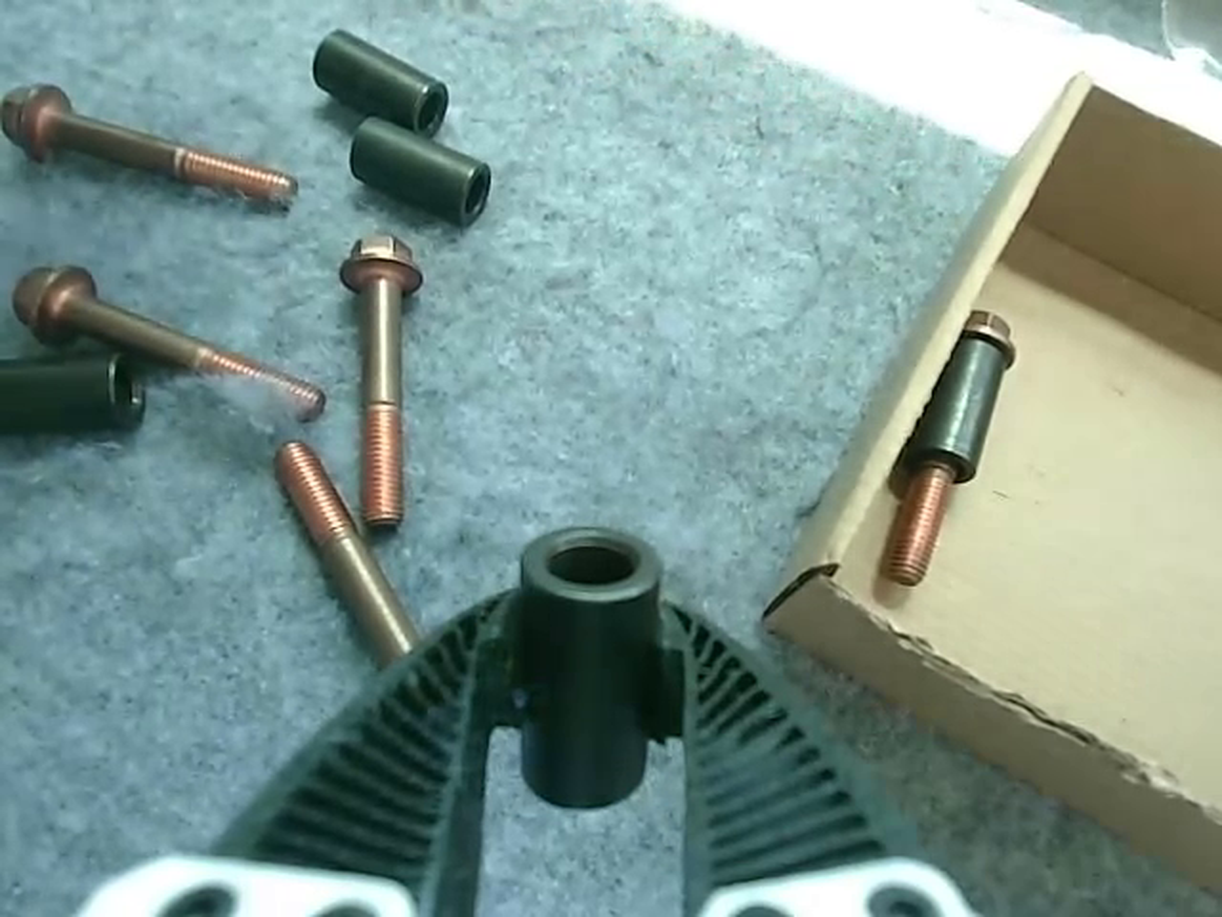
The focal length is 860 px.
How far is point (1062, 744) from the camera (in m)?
0.16
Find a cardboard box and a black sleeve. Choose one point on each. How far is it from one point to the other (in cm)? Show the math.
Cardboard box: pixel (1108, 554), depth ≈ 22.0 cm
Black sleeve: pixel (589, 698), depth ≈ 11.2 cm
Gap across the image ≈ 12.7 cm
Depth gap = 22.0 - 11.2 = 10.8 cm
Distance = √(gap across the image² + depth gap²) = √(12.7² + 10.8²) = 16.7 cm
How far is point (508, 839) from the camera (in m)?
0.18
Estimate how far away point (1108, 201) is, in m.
0.24
